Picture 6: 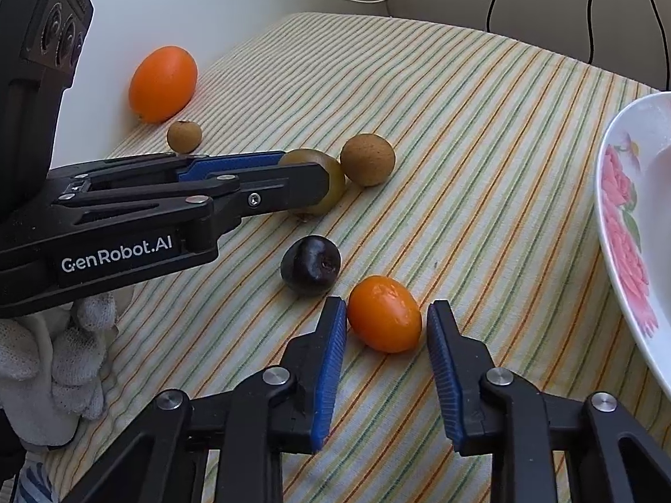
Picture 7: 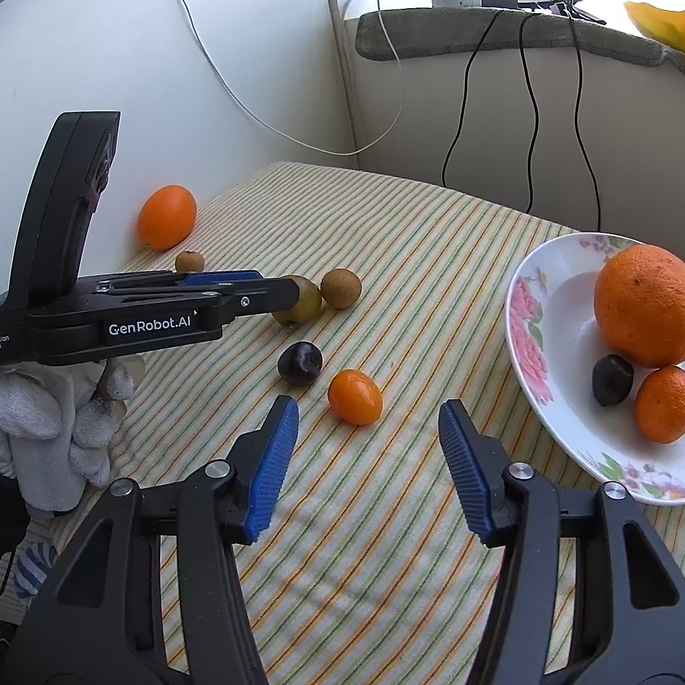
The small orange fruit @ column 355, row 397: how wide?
2.9 centimetres.
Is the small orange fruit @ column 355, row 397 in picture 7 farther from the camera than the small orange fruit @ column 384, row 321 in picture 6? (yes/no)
Yes.
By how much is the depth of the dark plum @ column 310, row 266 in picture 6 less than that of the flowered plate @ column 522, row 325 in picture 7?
2.2 centimetres.
